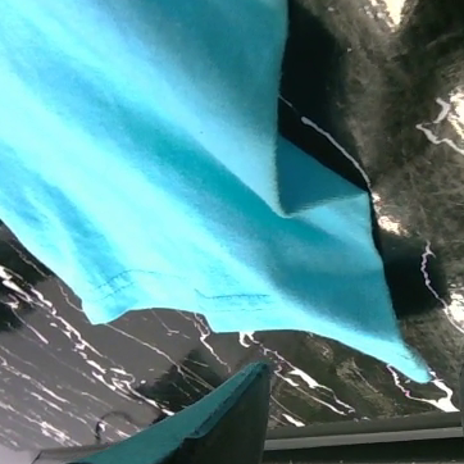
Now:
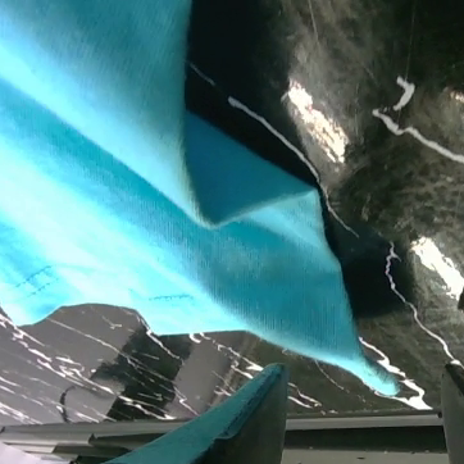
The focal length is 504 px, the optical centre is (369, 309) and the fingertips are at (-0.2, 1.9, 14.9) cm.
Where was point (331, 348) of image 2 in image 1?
[373, 331]
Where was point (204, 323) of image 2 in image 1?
[258, 321]
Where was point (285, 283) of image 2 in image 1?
[335, 277]
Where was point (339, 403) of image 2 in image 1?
[372, 408]
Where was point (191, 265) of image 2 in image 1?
[259, 257]
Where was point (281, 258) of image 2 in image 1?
[333, 254]
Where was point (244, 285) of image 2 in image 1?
[300, 277]
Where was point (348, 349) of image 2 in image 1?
[387, 335]
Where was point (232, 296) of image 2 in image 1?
[291, 285]
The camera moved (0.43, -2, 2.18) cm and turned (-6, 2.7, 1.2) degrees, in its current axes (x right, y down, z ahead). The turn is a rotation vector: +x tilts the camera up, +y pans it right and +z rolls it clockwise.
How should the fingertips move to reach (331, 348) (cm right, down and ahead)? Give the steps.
Same point in image 1: (373, 331)
Lens distortion: small
Without the rotation = (373, 331) rotated by (6, -2.7, -1.2) degrees = (349, 278)
Shift in y = 278 - 348 = -70 px
Pixels from centre = 278 - 309 = -31 px
Depth = (focal length * move down - pixels from centre * move ahead) / shift = (504 * (-2) - (-31) * 2.18) / (-70) = (-1008 - (-67.58)) / (-70) = -940.42 / (-70) = 13.4 cm
Right of the camera = (x - centre x) * depth / focal length = (331 - 369) * 13.4 / 504 = -1.0 cm
Down from the camera = (y - centre y) * depth / focal length = (348 - 309) * 13.4 / 504 = 1.0 cm
Offset = (right, down, depth) - fingertips = (-1.0, 1.0, 13.4) - (-0.2, 1.9, 14.9) = (-0.8, -0.9, -1.5) cm
Between the fingers? maybe
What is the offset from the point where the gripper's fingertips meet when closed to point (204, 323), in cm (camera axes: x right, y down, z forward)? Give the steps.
Same point in image 1: (258, 321)
Lens distortion: small
Without the rotation = (258, 321) rotated by (6, -2.7, -1.2) degrees = (232, 271)
Shift in y = 271 - 323 = -52 px
Pixels from centre = 271 - 309 = -38 px
Depth = (focal length * move down - pixels from centre * move ahead) / shift = (504 * (-2) - (-38) * 2.18) / (-52) = (-1008 - (-82.84)) / (-52) = -925.16 / (-52) = 17.8 cm
Right of the camera = (x - centre x) * depth / focal length = (204 - 369) * 17.8 / 504 = -5.8 cm
Down from the camera = (y - centre y) * depth / focal length = (323 - 309) * 17.8 / 504 = 0.5 cm
Offset = (right, down, depth) - fingertips = (-5.8, 0.5, 17.8) - (-0.2, 1.9, 14.9) = (-5.6, -1.4, 2.9) cm
Between the fingers? no
